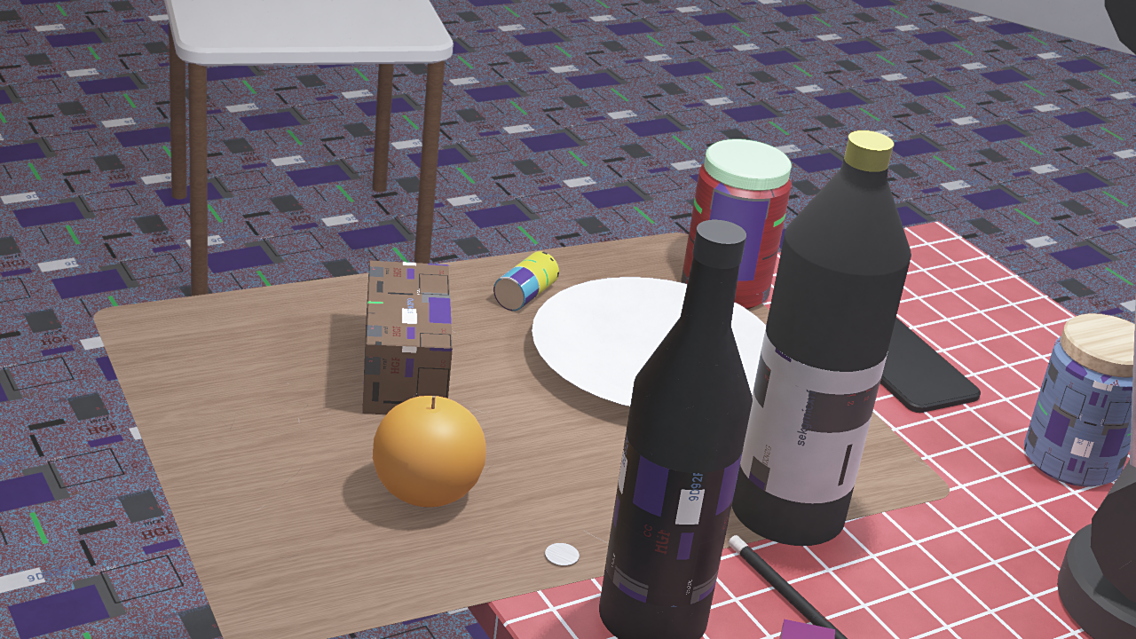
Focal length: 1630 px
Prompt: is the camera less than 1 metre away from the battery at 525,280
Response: No

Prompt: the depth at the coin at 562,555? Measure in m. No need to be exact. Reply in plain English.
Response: In this image, the depth of the coin at 562,555 is roughly 1.2 metres.

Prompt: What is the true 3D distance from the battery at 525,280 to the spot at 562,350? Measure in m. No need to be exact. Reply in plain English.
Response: The spot at 562,350 lies at a distance from the battery at 525,280 of about 0.1 metres.

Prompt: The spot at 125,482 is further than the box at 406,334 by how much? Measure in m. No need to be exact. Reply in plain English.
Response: Taking the box at 406,334 as the reference, the spot at 125,482 is farther away by 1.0 metres.

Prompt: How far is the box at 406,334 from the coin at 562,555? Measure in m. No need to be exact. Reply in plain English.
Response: A straight line from the box at 406,334 to the coin at 562,555 would be 0.2 metres long.

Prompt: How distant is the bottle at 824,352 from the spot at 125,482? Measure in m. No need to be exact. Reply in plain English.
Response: The segment joining the spot at 125,482 and the bottle at 824,352 has a length of 1.5 metres.

